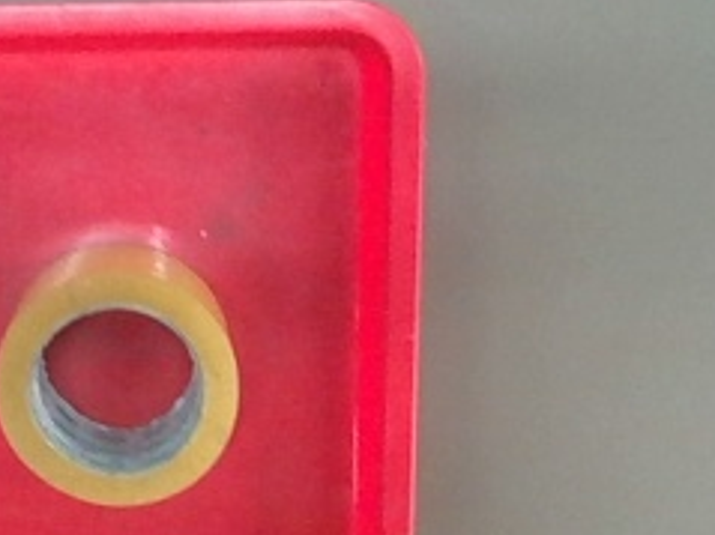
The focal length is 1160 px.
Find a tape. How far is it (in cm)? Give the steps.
Position in the image: (100, 461)
Edges: (116, 243), (116, 503)
Size in pixels = 503 - 243 = 260 px
Actual size ~ 12.0 cm
Distance from the camera = focal length * actual size / size in pixels = 1160 * 12.0 / 260 = 53.5 cm
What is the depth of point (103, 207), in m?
0.55
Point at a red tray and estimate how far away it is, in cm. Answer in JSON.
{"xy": [234, 144], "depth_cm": 54.6}
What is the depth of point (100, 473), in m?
0.53
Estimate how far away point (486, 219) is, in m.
0.56
